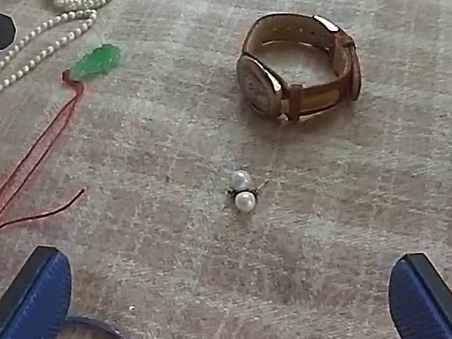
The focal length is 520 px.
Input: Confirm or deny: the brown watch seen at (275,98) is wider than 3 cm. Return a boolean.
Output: true
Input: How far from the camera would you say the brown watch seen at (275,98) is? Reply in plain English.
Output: Its depth is about 22.8 cm.
